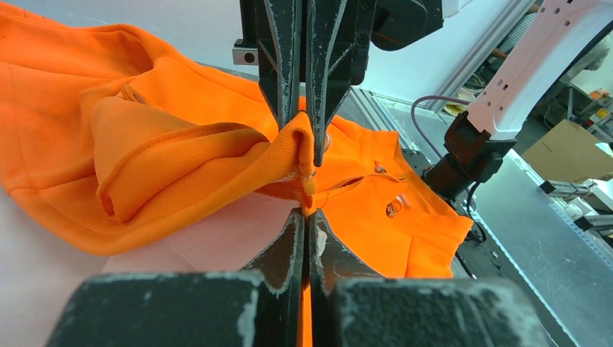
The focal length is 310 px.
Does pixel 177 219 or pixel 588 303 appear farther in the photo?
pixel 588 303

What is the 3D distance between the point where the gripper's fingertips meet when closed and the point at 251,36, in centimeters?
11.1

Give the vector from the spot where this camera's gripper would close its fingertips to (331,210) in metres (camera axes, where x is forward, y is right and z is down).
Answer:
(0.218, 0.025, 0.024)

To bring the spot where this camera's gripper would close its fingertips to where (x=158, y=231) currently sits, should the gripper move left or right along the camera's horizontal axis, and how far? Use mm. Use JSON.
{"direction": "left", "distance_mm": 86}

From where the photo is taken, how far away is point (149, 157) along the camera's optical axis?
18.0cm

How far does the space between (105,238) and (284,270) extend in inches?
7.68

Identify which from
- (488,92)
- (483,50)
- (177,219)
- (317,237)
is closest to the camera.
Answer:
(317,237)

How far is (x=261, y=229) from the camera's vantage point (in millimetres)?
311

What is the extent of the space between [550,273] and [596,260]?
0.695ft

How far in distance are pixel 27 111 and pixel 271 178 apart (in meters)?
0.292

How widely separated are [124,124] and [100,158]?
0.087ft

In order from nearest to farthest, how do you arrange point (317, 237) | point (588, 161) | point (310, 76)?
point (317, 237) → point (310, 76) → point (588, 161)

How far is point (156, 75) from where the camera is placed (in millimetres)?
338

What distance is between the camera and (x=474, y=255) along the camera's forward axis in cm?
46.9

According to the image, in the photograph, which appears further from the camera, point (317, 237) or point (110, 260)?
point (110, 260)

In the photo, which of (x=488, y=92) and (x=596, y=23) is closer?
(x=596, y=23)

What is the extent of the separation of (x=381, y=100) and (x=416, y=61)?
12.2 centimetres

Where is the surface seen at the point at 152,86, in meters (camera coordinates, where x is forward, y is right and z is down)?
(0.330, -0.170, -0.094)

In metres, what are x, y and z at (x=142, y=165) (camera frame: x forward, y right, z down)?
(0.182, -0.099, -0.005)

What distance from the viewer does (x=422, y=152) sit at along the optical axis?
0.635m

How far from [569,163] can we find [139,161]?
3.322 m

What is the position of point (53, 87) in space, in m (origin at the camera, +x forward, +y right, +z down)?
(0.310, -0.258, -0.087)

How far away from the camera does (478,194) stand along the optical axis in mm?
616

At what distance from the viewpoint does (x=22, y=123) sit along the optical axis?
27.4 cm

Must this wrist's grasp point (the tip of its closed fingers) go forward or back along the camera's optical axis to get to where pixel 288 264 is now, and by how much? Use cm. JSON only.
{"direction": "back", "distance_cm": 6.8}

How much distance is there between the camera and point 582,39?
13.21 inches

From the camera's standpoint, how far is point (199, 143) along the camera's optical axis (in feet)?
0.607
